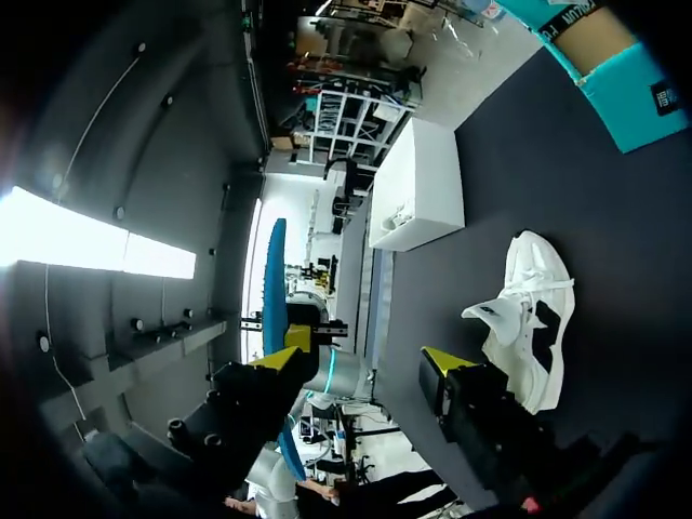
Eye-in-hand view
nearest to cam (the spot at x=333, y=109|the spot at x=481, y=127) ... spot at x=481, y=127
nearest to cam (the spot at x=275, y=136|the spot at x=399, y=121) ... spot at x=399, y=121
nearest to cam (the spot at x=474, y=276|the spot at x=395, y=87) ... spot at x=474, y=276
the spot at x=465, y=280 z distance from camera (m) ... 0.49
